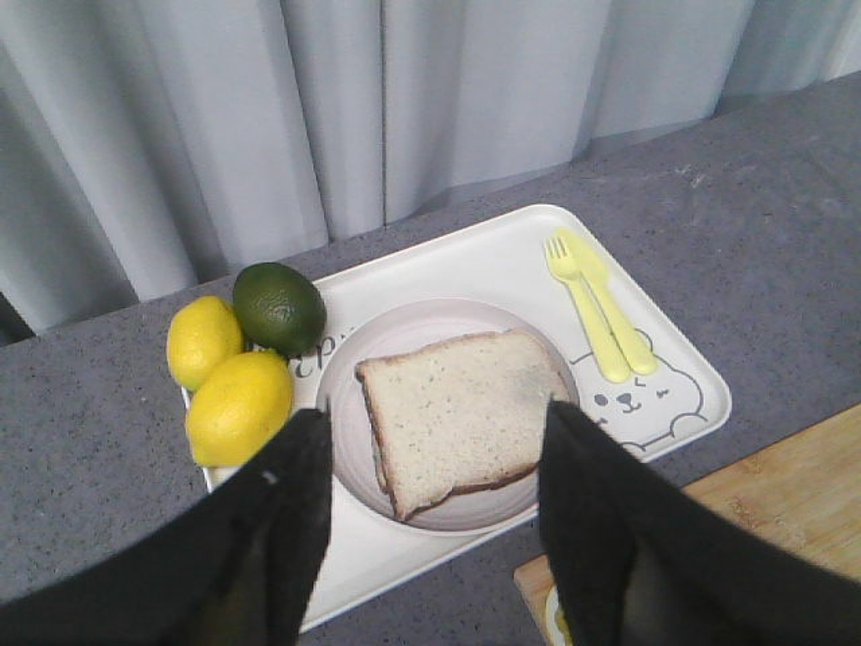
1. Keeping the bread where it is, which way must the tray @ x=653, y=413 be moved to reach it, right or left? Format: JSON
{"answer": "left"}
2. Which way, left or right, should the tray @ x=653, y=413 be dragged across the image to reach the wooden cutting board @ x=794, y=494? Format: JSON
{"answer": "right"}
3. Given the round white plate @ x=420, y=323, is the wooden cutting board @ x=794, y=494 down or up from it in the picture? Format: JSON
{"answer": "down"}
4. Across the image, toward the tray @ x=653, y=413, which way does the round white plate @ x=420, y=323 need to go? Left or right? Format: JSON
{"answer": "right"}
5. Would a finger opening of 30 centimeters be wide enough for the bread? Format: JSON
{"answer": true}
